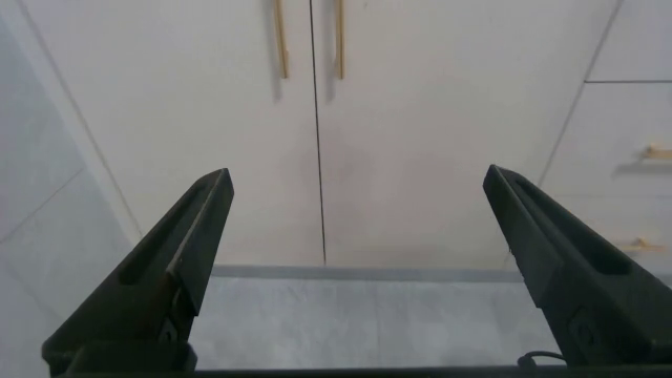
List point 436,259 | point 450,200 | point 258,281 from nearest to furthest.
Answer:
point 450,200
point 436,259
point 258,281

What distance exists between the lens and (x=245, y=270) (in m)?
0.886

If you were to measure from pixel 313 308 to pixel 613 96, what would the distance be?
0.715 m

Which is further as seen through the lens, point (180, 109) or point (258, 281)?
point (258, 281)

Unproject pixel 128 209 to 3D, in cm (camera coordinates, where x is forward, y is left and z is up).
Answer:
(68.4, 41.6, -3.3)

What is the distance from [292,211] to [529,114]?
0.447 m

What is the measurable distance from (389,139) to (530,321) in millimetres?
576

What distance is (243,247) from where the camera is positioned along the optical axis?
2.460ft

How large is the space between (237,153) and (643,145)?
691 mm

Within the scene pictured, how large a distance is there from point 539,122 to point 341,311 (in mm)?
576

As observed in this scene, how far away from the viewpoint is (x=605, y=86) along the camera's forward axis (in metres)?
0.501

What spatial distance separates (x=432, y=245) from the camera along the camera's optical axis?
731 millimetres

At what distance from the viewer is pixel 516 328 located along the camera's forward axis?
773 millimetres

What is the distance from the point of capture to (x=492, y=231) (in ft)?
2.289

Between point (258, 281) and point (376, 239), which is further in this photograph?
point (258, 281)

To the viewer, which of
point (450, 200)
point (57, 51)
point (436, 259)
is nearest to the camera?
point (57, 51)

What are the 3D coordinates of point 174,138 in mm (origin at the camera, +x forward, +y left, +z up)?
(579, 272, 93)

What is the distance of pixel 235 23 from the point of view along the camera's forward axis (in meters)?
0.461

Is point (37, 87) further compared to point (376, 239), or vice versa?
point (376, 239)

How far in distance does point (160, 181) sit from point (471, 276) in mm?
755

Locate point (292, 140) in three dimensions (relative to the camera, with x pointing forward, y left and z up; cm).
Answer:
(57.6, 7.1, 8.9)

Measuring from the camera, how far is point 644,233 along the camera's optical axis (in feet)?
2.300

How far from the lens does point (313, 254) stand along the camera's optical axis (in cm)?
76.2
